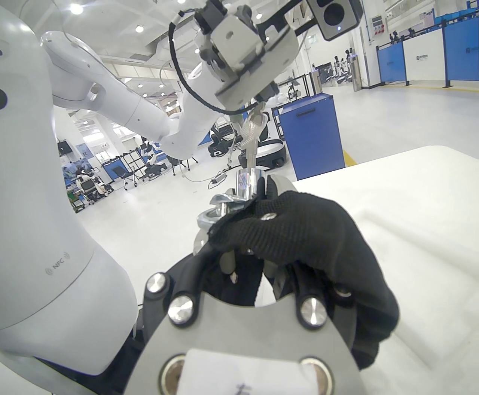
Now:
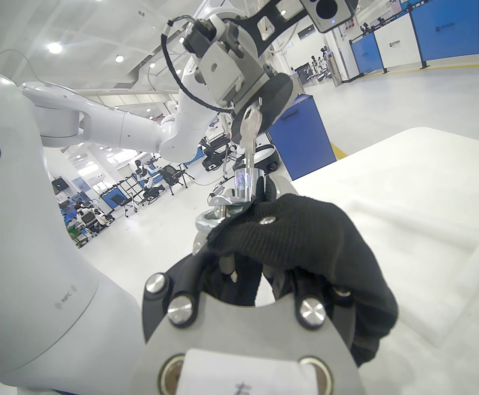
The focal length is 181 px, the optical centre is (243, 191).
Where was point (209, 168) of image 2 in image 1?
[214, 154]
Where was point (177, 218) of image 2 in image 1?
[176, 199]
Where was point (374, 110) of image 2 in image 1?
[390, 121]
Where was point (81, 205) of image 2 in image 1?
[82, 172]
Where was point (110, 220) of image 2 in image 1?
[109, 191]
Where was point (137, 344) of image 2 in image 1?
[125, 321]
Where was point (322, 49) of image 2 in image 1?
[347, 51]
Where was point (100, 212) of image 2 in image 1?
[100, 181]
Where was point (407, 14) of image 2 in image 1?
[439, 29]
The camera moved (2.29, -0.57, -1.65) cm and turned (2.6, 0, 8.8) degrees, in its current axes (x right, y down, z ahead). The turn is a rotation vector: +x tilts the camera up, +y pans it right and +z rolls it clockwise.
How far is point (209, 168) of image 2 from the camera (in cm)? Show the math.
In image 1: (214, 154)
Lens distortion: small
With the camera's turn undone = (214, 154) rotated by (-2.6, 0, -8.8) degrees = (210, 167)
Parallax in x = 210 - 209 = 1 px, too small to triangulate
Estimated depth ≈ 487.1 cm
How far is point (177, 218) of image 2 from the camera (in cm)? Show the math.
In image 1: (176, 199)
Lens distortion: small
With the camera's turn undone = (176, 199) rotated by (-2.6, 0, -8.8) degrees = (178, 217)
Parallax in x = 178 - 177 = 1 px, too small to triangulate
Estimated depth ≈ 311.7 cm
